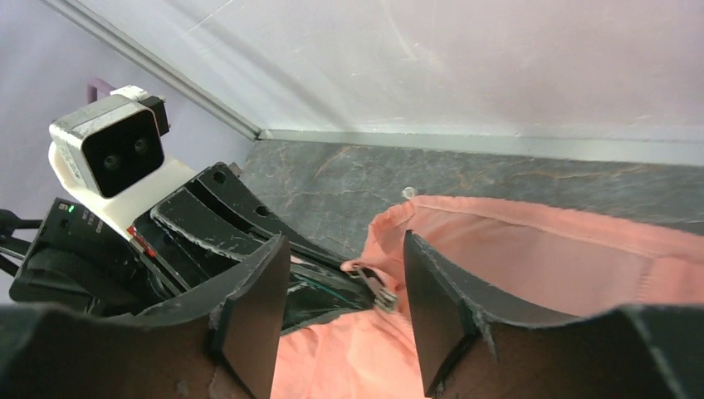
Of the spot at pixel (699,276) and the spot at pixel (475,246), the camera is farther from the spot at pixel (475,246).
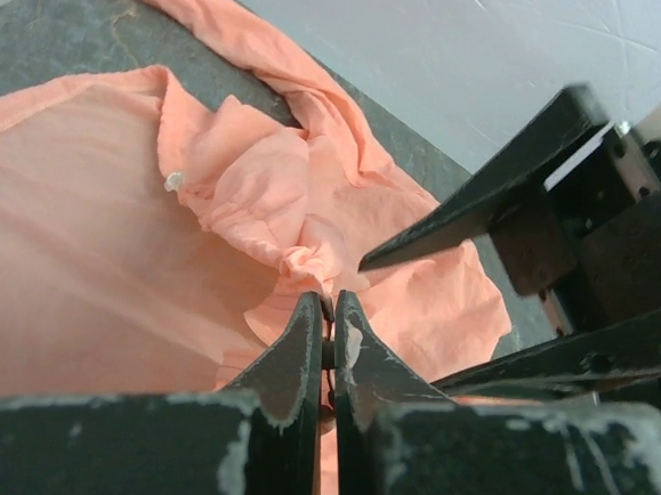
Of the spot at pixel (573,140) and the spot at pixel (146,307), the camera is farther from the spot at pixel (146,307).
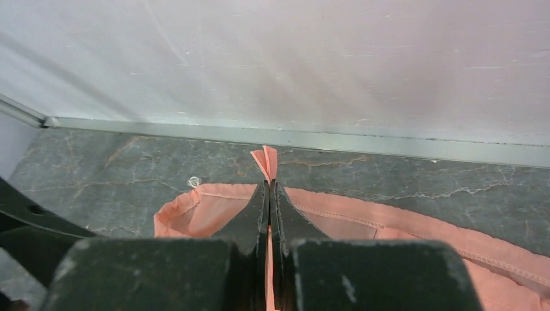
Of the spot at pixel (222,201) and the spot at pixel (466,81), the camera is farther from the spot at pixel (222,201).
